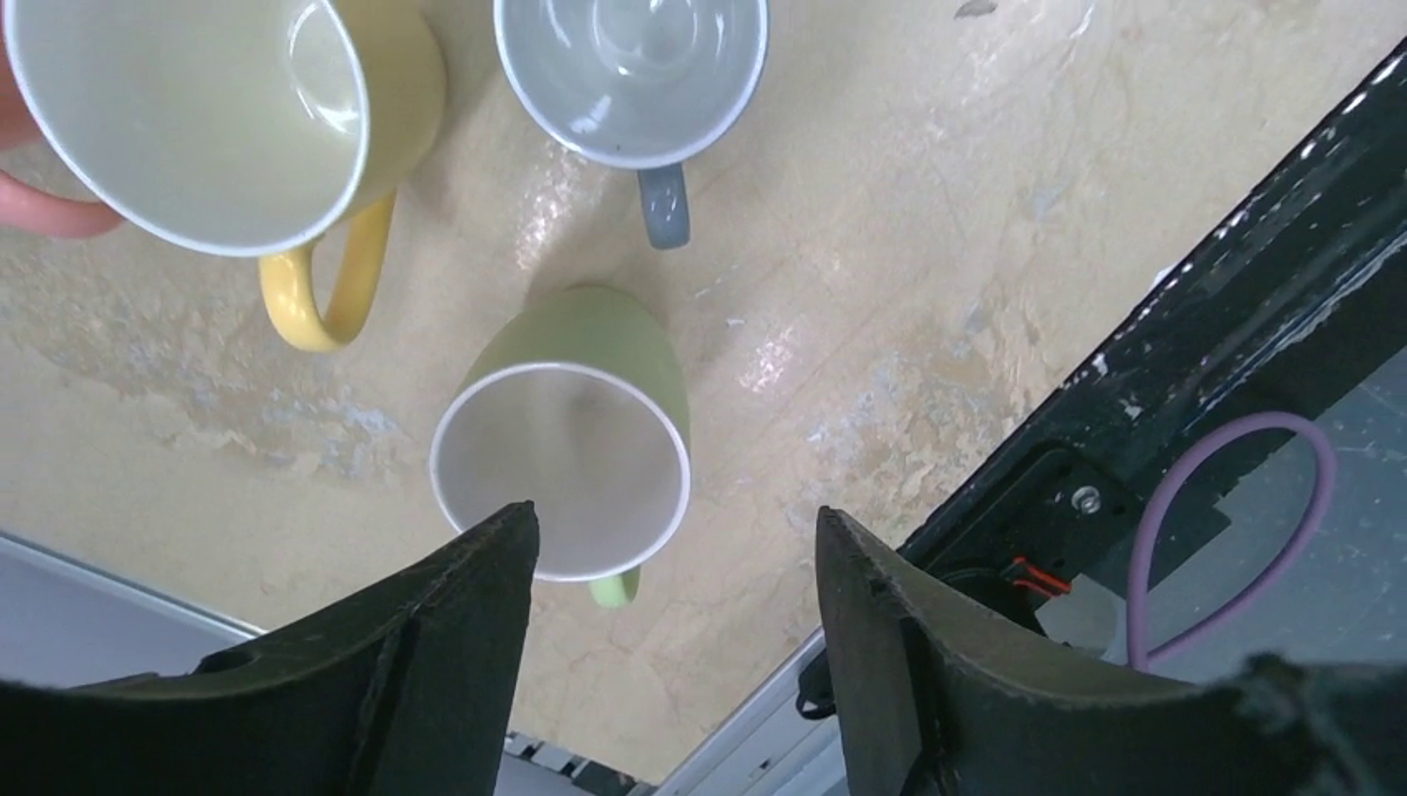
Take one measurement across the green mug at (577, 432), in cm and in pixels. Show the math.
Actual span ≈ 7.7 cm
Endpoints: (472, 368), (687, 500)
Apparent span = √((687 - 472)² + (500 - 368)²) = 252 px
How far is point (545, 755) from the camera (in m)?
0.450
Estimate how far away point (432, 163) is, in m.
0.275
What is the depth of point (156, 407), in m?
0.319
